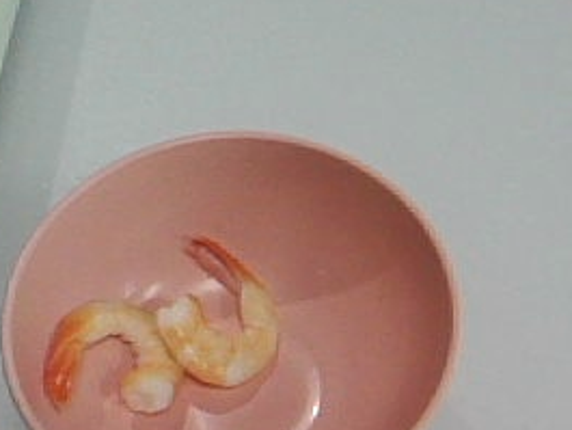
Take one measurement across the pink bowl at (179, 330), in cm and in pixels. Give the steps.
Physical size ≈ 13.1 cm
Endpoints: (3, 330), (456, 330)
Apparent size = 456 - 3 = 453 px
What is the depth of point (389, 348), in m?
0.339
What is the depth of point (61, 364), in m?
0.330
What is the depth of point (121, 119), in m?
0.433
